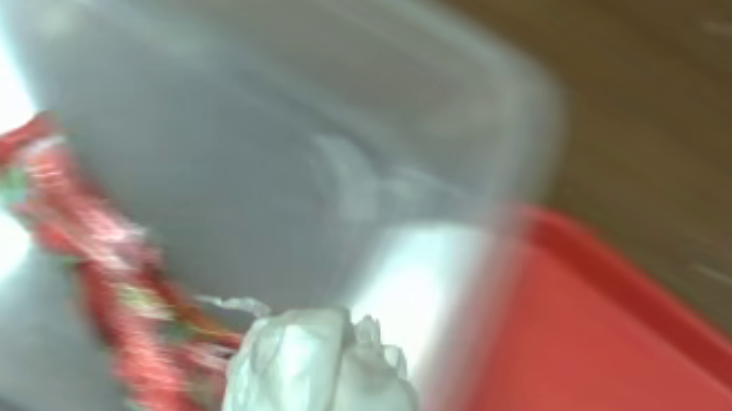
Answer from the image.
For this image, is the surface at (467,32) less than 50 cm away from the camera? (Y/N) Y
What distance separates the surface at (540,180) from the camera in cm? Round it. approx. 34 cm
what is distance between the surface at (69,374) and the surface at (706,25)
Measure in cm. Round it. approx. 34 cm
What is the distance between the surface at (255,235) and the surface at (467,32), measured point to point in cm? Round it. approx. 14 cm
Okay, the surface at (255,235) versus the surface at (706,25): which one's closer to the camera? the surface at (255,235)
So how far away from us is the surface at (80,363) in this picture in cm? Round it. approx. 27 cm
